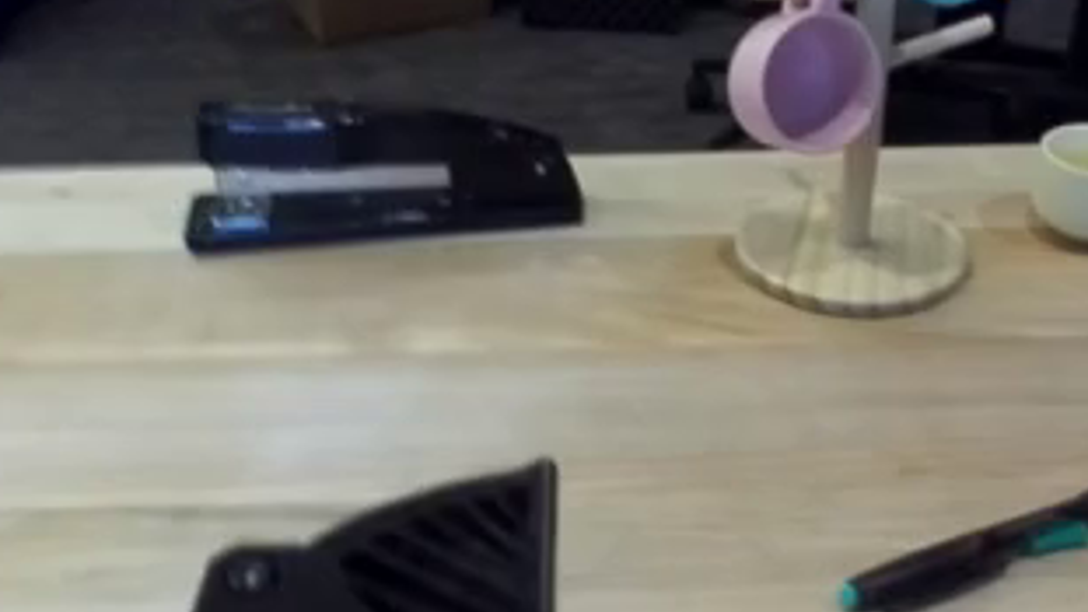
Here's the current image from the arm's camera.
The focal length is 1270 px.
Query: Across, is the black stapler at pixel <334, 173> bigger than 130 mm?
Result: no
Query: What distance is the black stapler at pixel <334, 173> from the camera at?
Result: 58.5 cm
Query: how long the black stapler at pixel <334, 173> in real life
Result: 16.3 cm
